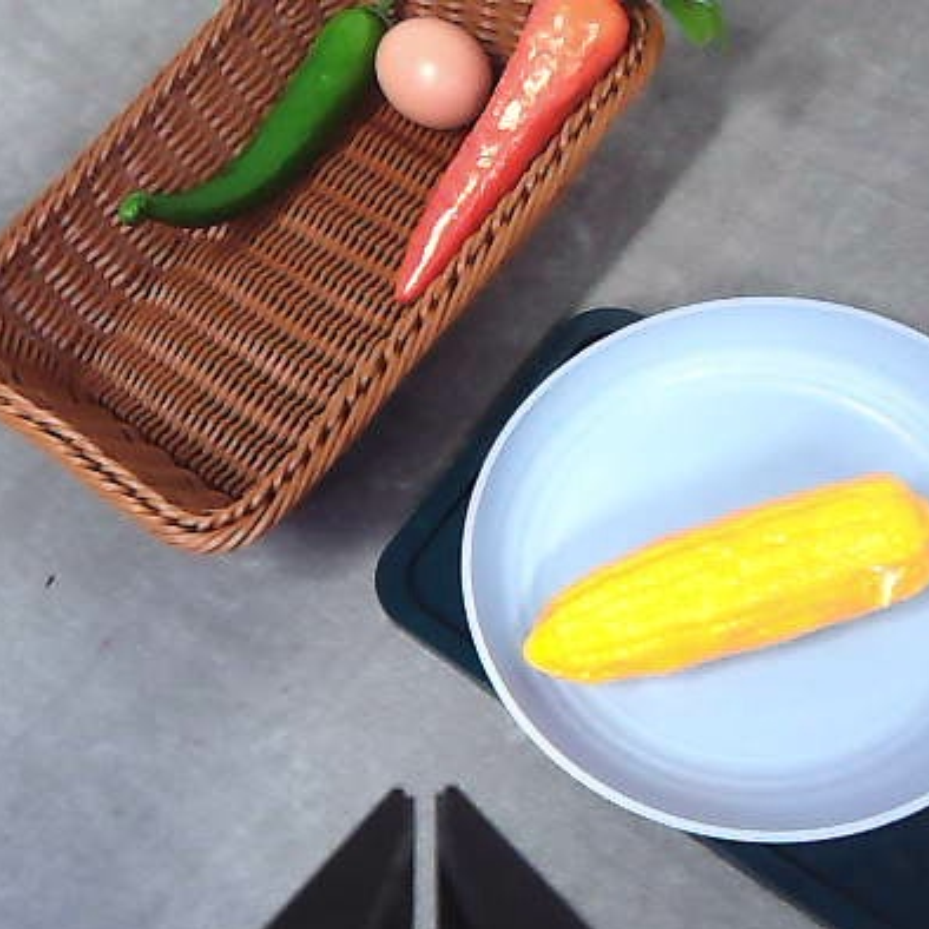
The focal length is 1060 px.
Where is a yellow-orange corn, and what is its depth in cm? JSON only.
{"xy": [741, 578], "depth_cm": 34.0}
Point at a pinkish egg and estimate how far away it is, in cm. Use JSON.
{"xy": [435, 69], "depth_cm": 45.8}
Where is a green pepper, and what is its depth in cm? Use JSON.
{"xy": [267, 142], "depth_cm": 48.2}
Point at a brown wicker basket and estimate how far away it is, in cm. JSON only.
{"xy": [189, 352], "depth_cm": 47.4}
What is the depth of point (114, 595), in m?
0.447
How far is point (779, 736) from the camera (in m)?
0.360
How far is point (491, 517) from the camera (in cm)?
39.3
